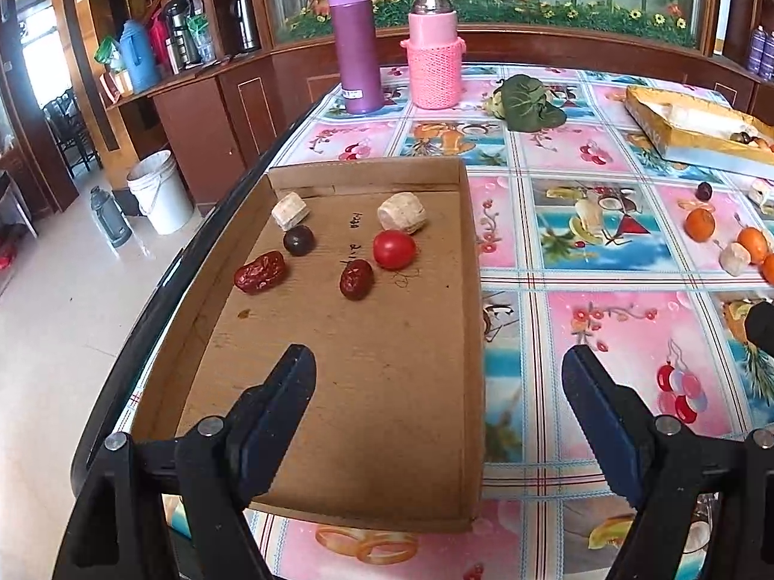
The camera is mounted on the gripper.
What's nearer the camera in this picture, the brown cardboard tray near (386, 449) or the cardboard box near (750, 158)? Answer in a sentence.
The brown cardboard tray is closer to the camera.
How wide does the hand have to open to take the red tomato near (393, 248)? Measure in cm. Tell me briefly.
Around 3.2 cm, I'd say.
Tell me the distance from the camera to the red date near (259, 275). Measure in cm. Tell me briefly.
Roughly 26.0 cm.
